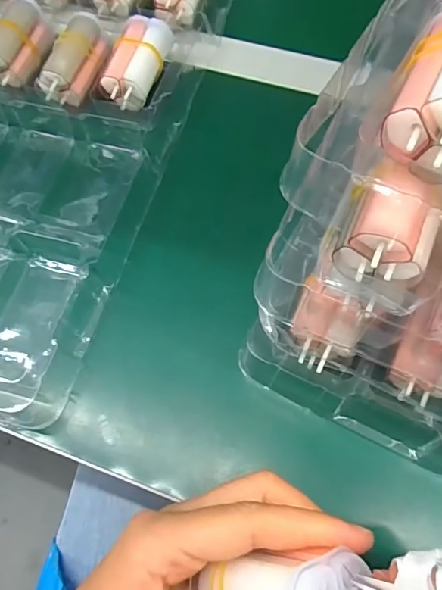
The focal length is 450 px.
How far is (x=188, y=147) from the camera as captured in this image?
0.320 m

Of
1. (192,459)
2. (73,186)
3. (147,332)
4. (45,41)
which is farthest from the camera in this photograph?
(45,41)

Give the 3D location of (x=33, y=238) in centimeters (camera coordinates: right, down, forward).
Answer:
(-11.5, -3.4, 27.7)

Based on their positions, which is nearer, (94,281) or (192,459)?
(192,459)

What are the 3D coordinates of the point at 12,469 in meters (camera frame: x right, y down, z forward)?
(-0.593, 0.495, 1.266)

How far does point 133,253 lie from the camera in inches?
11.22

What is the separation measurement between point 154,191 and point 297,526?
0.222 meters

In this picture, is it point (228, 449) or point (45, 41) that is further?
point (45, 41)

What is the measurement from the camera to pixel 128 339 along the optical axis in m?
0.259

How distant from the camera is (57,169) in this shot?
31.5cm

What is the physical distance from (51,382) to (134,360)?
0.153 ft

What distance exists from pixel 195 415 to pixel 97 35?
28.5 cm

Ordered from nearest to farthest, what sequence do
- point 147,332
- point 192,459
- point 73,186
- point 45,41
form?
point 192,459 → point 147,332 → point 73,186 → point 45,41

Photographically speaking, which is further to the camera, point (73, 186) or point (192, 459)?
point (73, 186)

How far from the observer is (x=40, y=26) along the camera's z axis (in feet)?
1.133

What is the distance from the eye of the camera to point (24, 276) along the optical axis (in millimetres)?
276

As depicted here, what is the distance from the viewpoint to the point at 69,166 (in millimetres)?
316

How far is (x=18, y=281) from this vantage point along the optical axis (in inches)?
10.78

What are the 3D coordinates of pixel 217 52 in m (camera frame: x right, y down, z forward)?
(-0.003, -0.192, 0.364)

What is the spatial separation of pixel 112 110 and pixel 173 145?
0.175ft

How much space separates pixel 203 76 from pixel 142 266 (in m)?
0.171

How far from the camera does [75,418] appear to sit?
0.242 meters

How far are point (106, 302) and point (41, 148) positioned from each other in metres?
0.137
